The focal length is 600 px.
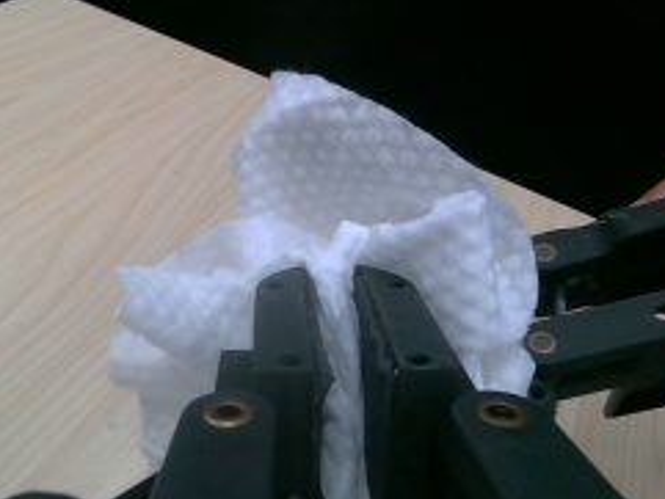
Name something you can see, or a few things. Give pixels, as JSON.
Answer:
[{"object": "white textured wipe", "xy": [379, 213]}]

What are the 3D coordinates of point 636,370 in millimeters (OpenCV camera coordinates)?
(59, 24, 123)

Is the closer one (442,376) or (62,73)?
(442,376)

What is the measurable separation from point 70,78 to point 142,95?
5.1cm

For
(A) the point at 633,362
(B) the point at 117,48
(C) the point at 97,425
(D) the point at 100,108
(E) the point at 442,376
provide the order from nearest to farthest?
1. (E) the point at 442,376
2. (A) the point at 633,362
3. (C) the point at 97,425
4. (D) the point at 100,108
5. (B) the point at 117,48

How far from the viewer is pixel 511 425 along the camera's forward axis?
66 mm

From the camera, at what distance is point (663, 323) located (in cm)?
11.8

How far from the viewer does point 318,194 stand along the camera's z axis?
117 mm

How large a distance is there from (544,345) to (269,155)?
0.060m

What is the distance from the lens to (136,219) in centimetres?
31.8

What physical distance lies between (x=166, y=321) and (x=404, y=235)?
0.043 meters

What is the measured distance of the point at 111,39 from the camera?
454mm

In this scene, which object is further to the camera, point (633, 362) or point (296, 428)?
point (633, 362)

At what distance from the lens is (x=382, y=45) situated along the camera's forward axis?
817 millimetres

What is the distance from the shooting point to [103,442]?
0.223m

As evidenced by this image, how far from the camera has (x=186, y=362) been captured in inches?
4.11

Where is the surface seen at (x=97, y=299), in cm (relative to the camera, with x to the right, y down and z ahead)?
(-11.1, 2.3, 27.3)

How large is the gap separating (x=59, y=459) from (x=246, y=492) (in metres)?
0.194
